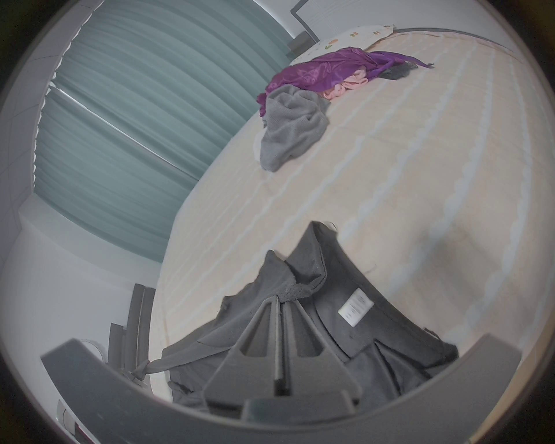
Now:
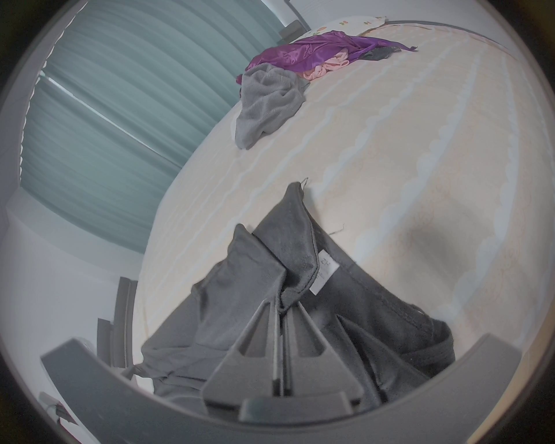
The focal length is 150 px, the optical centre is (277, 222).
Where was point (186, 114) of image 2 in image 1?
[202, 127]
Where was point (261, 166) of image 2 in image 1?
[291, 193]
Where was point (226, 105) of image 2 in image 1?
[240, 118]
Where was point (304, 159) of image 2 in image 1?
[337, 191]
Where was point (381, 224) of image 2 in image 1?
[411, 262]
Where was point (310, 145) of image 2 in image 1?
[341, 176]
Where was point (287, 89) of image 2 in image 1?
[312, 112]
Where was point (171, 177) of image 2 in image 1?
[187, 189]
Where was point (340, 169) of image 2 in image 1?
[374, 206]
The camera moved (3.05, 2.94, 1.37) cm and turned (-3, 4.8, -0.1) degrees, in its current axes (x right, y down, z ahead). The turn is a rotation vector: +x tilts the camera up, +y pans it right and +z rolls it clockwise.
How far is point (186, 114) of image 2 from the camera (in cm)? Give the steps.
Match in image 1: (202, 127)
Lens distortion: too large to triangulate
Depth by eye ≈ 105.3 cm
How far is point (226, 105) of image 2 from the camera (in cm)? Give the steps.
Match in image 1: (240, 118)
Lens distortion: too large to triangulate
Depth by eye ≈ 112.8 cm
